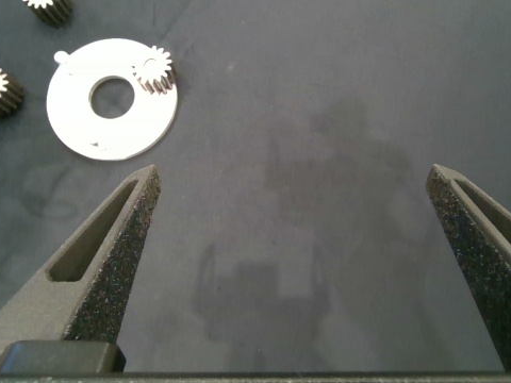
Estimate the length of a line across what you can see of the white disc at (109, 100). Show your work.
Physical size ≈ 13.9 cm
Edges: (47, 100), (177, 100)
Size in the image = 177 − 47 = 130 px
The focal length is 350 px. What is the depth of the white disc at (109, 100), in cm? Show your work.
Distance = focal length × physical size / size in the image = 350 × 13.9 / 130 = 37.4 cm
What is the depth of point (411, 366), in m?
0.33
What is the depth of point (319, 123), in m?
0.37
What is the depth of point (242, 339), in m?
0.33
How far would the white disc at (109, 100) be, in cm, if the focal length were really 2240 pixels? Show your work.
Distance = focal length × physical size / size in the image = 2240 × 13.9 / 130 = 239.5 cm
